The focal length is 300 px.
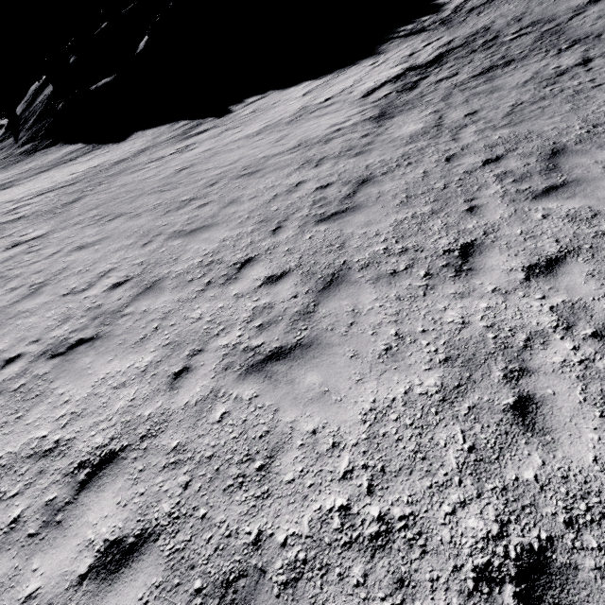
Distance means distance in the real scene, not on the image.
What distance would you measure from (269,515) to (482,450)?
1.98 metres

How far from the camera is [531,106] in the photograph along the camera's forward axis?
8.88 m

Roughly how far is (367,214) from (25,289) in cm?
937

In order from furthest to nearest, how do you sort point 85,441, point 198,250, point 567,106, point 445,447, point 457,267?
point 567,106 → point 198,250 → point 457,267 → point 85,441 → point 445,447

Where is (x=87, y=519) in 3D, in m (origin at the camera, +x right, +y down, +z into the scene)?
(-2.17, 2.19, 3.05)

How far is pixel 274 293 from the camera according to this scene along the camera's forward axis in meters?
5.33

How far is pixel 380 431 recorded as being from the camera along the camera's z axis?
3.03 m

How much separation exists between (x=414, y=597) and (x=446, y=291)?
3416 millimetres

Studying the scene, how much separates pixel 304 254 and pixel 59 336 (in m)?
5.19

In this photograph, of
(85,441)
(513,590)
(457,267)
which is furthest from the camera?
(457,267)

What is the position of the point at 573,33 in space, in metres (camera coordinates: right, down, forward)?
(11.23, -11.15, 12.55)

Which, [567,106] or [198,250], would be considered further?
[567,106]

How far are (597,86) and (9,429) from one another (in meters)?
15.5

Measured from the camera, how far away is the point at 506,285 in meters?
4.16

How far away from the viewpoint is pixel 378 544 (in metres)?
2.35

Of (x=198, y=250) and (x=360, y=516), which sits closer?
(x=360, y=516)

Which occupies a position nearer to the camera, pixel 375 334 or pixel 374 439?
pixel 374 439

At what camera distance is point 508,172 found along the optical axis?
254 inches

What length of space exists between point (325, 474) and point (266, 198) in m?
7.82

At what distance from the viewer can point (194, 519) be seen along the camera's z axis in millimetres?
2822

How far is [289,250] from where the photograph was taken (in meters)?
6.30

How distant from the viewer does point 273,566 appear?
2.41 meters

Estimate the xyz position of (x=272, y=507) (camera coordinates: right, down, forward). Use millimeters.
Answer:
(-270, 1854, 2740)
